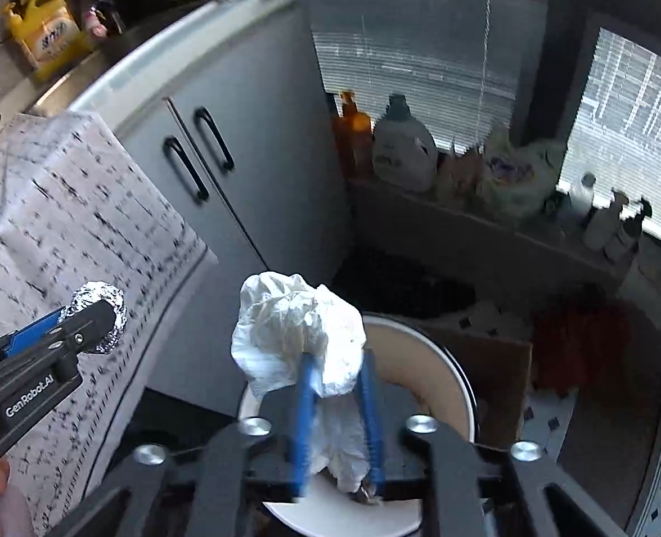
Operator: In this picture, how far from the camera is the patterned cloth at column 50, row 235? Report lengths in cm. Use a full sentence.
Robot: Seen from the camera, the patterned cloth at column 50, row 235 lies at a depth of 27.3 cm.
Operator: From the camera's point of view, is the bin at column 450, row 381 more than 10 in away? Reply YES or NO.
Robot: YES.
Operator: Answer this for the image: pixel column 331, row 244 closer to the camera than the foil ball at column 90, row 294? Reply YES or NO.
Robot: NO.
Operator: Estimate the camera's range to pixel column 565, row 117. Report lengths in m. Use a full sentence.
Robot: The depth of pixel column 565, row 117 is 0.551 m.
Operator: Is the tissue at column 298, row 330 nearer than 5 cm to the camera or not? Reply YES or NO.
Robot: NO.
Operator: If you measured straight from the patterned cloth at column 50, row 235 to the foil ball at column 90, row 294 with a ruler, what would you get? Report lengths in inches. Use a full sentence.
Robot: The direct distance between the patterned cloth at column 50, row 235 and the foil ball at column 90, row 294 works out to 7.2 in.
